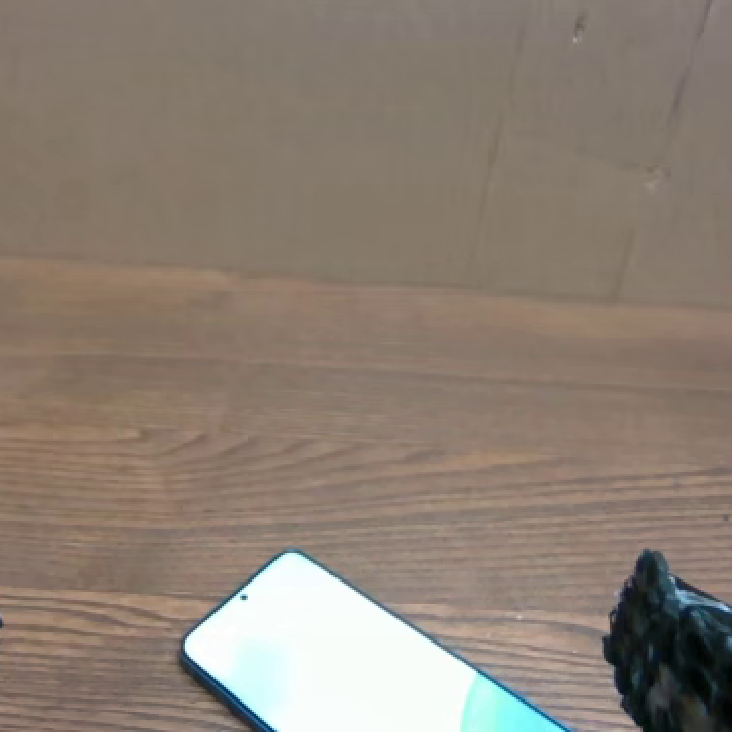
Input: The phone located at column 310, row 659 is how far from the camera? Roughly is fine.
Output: 265 millimetres
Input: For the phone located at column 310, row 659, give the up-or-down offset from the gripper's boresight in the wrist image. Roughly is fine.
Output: down 151 millimetres
